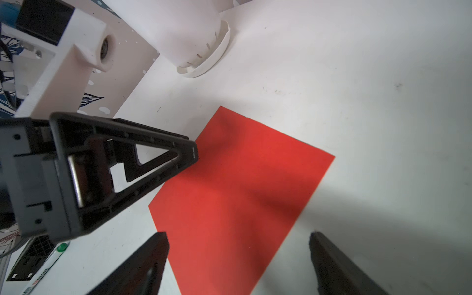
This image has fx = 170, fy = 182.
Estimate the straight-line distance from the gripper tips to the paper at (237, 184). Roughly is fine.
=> It's 2 inches.
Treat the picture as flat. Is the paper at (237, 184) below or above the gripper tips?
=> In the picture, the paper at (237, 184) is above the gripper tips.
